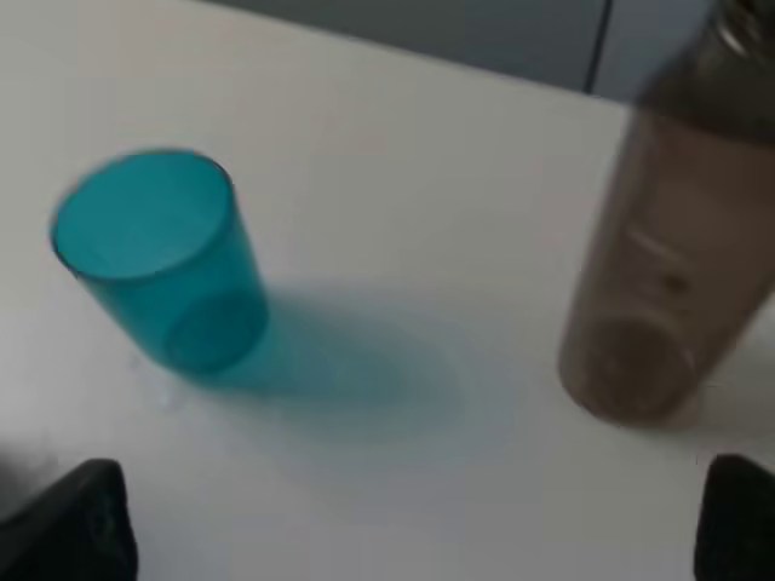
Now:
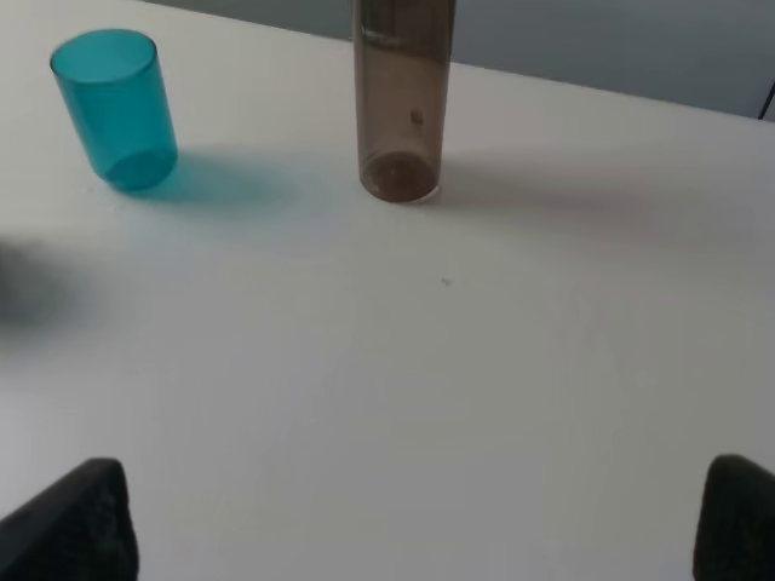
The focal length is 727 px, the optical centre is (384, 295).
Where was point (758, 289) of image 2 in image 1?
out of view
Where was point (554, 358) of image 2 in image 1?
out of view
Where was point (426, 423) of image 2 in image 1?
out of view
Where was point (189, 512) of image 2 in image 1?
out of view
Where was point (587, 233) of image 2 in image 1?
out of view
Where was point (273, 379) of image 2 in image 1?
out of view
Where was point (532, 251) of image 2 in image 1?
out of view
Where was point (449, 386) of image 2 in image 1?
out of view
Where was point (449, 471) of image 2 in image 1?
out of view
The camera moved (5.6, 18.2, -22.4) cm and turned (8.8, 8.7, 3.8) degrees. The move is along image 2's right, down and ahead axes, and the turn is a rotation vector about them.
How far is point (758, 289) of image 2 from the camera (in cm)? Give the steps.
In image 1: out of view, so can't triangulate
Estimated depth ≈ 46.8 cm
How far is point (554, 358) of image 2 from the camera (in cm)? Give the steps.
In image 1: out of view, so can't triangulate
Estimated depth ≈ 43.4 cm
